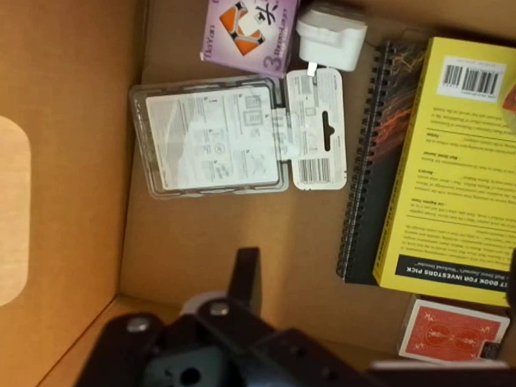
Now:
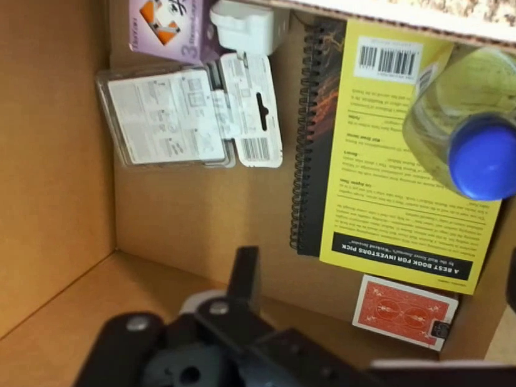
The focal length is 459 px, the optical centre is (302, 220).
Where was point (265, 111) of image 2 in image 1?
[331, 130]
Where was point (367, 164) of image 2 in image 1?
[442, 182]
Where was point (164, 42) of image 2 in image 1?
[244, 52]
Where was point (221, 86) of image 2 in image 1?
[283, 104]
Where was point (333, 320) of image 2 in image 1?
[379, 352]
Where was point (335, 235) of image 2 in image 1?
[401, 257]
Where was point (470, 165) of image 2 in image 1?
out of view
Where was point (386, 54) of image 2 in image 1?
[470, 73]
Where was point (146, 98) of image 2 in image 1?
[192, 115]
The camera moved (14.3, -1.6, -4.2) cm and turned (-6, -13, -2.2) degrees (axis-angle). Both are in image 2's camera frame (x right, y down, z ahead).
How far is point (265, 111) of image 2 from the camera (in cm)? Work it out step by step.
In image 1: (331, 130)
Lens distortion: small
Corrected for the turn = (331, 130) rotated by (6, 13, 2.2) degrees = (446, 77)
Shift in x = 446 - 265 = 181 px
Pixels from centre = 446 - 302 = 144 px
Depth = (focal length × move right - pixels from centre × move ahead) / shift = (459 × 14.3 - 144 × (-4.2)) / 181 = (6563.7 - (-604.8)) / 181 = 7168.5 / 181 = 39.6 cm
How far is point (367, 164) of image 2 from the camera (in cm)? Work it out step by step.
In image 1: (442, 182)
Lens distortion: small
Corrected for the turn = (442, 182) rotated by (6, 13, 2.2) degrees = (572, 134)
Shift in x = 572 - 367 = 205 px
Pixels from centre = 572 - 302 = 270 px
Depth = (focal length × move right - pixels from centre × move ahead) / shift = (459 × 14.3 - 270 × (-4.2)) / 205 = (6563.7 - (-1134)) / 205 = 7697.7 / 205 = 37.5 cm
